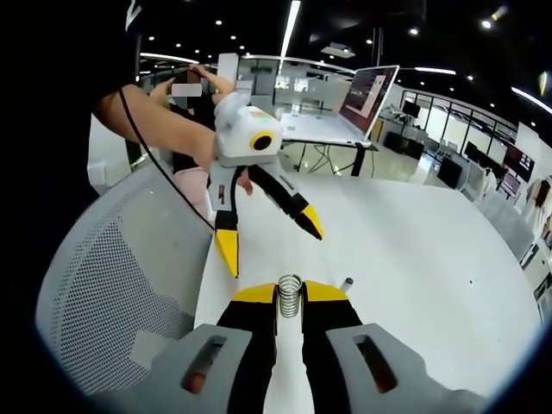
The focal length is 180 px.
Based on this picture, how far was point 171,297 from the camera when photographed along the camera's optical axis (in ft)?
0.65

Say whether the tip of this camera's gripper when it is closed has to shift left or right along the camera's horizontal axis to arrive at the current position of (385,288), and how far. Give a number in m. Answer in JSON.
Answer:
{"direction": "right", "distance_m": 0.174}

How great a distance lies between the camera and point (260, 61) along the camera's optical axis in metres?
3.92

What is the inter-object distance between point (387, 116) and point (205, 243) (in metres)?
5.39

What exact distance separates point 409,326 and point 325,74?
544.5 centimetres

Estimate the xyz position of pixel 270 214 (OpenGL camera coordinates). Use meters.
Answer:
(-0.028, -0.022, -0.402)

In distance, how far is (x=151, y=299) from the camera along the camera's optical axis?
16.4cm

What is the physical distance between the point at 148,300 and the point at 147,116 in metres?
0.26

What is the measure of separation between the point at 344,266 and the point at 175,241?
28.4 centimetres

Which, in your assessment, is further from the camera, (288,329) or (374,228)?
(374,228)

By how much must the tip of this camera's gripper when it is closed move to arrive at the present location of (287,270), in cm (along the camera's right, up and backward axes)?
(0.3, -4.6, -16.1)

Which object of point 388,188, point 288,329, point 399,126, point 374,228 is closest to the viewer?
point 288,329

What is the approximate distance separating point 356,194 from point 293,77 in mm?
4994

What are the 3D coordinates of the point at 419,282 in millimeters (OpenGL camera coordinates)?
(270, -155, -263)

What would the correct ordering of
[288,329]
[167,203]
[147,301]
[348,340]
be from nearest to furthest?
[348,340] → [147,301] → [288,329] → [167,203]

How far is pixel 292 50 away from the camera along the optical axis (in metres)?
3.81

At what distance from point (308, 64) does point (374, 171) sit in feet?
11.83

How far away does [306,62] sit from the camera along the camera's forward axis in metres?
3.94

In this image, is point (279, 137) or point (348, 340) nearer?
point (348, 340)

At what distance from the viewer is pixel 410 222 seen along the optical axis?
0.42 m

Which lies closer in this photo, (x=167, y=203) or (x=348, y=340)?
(x=348, y=340)

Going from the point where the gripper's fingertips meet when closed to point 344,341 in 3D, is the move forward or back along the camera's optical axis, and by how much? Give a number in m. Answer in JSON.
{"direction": "back", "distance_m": 0.078}

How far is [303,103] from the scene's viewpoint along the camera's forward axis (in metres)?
4.42

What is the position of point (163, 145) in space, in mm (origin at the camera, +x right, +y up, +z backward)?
(-188, 93, -232)

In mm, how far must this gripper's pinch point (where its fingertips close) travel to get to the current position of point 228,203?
112

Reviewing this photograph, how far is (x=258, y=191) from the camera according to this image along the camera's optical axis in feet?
1.56

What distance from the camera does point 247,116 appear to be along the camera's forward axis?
175mm
